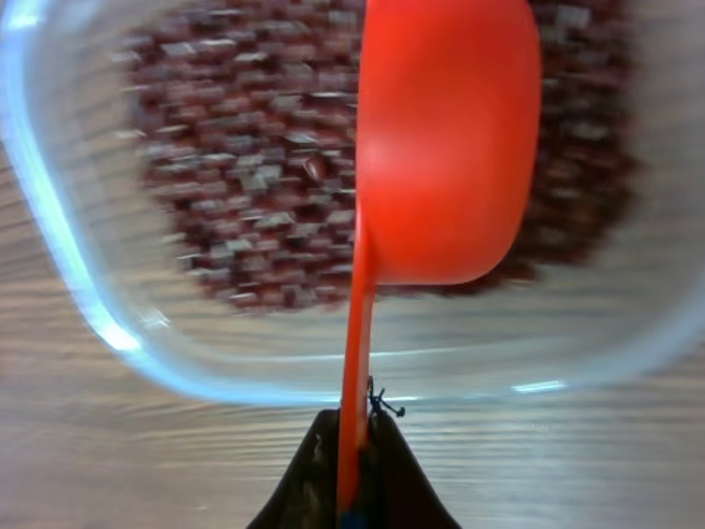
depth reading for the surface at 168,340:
9 in
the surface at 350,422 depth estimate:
3 in
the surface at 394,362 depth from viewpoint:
8 in
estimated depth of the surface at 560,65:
4 in
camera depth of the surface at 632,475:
7 in
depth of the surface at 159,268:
8 in
